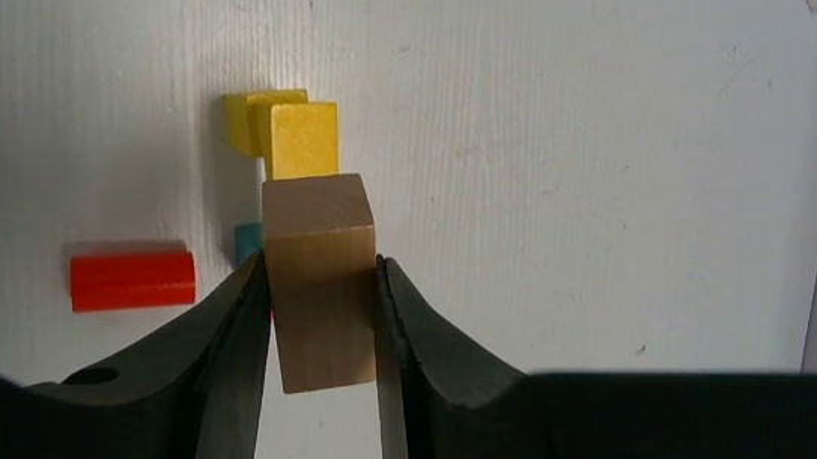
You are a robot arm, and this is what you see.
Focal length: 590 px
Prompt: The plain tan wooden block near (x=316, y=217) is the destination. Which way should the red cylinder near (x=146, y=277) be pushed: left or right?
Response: Right.

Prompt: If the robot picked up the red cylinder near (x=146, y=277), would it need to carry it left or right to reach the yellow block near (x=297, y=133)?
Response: Right.

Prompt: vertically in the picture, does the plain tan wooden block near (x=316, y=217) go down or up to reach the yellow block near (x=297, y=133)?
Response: Up.

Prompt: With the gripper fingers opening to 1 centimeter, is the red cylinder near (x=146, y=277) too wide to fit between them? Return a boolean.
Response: True

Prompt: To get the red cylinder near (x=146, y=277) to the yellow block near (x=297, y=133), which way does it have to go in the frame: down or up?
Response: Up.

